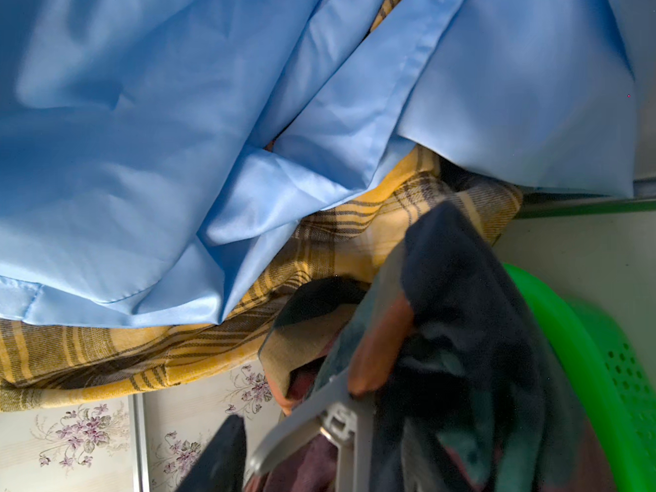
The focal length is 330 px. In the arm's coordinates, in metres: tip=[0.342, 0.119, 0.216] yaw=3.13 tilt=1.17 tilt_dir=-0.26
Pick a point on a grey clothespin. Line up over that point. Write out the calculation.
Grey clothespin: pixel (332, 414)
Spot straight below the gripper: (578, 349)
Gap right in the image ≈ 0.001 m
Gap up in the image ≈ 0.006 m (measured parallel to the ground, though from here the point appears below the landing spot)
Image right, in the arm's axes = (cos(yaw), sin(yaw)) = (cos(3.13), sin(3.13)) = (-1.000, 0.012)
Image up, in the arm's axes = (-sin(yaw), cos(yaw)) = (-0.012, -1.000)
Move = gap right · image right + gap up · image up = 0.001 · (-1.000, 0.012) + 0.006 · (-0.012, -1.000) = (-0.001, -0.006) m
New position = tip + move = (0.342, 0.119) + (-0.001, -0.006) = (0.341, 0.113) m
Distance to move = √((-0.001)² + (-0.006)²) = 0.006 m
Lined up before the move (within 0.02 m)? 0.006 < 0.02, so yes
